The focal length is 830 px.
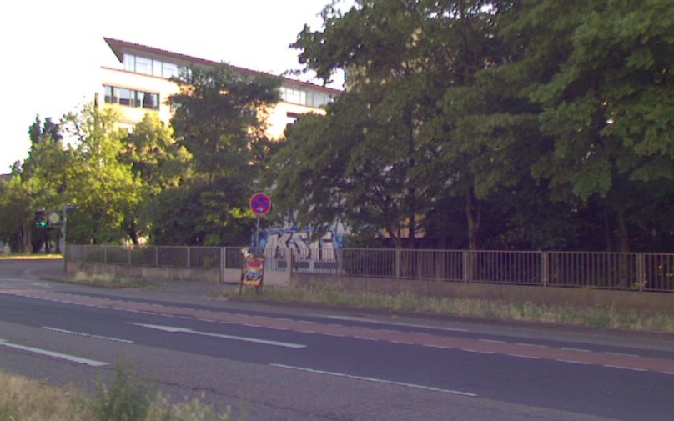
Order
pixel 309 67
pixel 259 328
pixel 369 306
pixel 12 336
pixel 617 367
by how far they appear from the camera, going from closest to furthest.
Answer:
pixel 617 367 < pixel 12 336 < pixel 259 328 < pixel 369 306 < pixel 309 67

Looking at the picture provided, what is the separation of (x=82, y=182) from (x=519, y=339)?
33145mm

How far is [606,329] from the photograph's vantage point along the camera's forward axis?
15336 millimetres

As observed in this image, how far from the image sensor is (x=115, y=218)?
45.6 m

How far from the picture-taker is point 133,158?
52085 millimetres

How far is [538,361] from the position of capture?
11.0m

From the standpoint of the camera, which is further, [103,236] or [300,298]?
[103,236]

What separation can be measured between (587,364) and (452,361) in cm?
168

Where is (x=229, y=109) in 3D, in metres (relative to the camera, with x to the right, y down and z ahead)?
(-4.39, -3.99, 33.78)

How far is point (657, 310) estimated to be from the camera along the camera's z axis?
61.5 ft

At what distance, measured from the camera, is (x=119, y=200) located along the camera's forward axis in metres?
43.7

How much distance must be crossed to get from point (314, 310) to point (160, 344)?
8.65m

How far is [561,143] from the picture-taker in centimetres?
1886

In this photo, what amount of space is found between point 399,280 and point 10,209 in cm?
6195

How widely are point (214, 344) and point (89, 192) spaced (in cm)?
3453

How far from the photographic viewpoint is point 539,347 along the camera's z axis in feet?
42.6

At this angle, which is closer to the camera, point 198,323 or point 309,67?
point 198,323

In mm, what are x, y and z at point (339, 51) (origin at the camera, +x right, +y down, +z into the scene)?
(50, -3893, 20970)

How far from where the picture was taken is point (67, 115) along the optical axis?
4465 centimetres

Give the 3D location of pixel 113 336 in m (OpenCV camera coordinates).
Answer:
(-3.66, 2.00, 13.42)

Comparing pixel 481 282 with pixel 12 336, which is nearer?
pixel 12 336

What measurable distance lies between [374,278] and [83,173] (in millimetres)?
25454

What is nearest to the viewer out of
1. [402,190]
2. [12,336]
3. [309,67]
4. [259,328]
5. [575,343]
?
[12,336]
